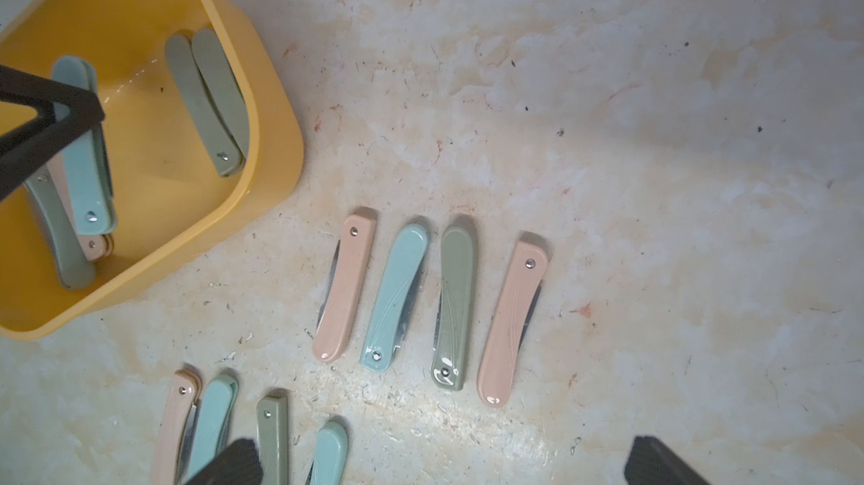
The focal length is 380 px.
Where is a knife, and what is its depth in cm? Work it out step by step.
Pixel: (528, 267)
Opposite edges: (487, 404), (533, 245)
Apparent size = sqrt((533 - 487)**2 + (404 - 245)**2) = 166 px
Physical size ~ 9.8 cm
Distance from the camera = focal length * physical size / apparent size = 380 * 9.8 / 166 = 22.4 cm
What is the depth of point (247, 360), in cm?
28.5
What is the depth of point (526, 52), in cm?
23.4
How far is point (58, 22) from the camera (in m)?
0.236
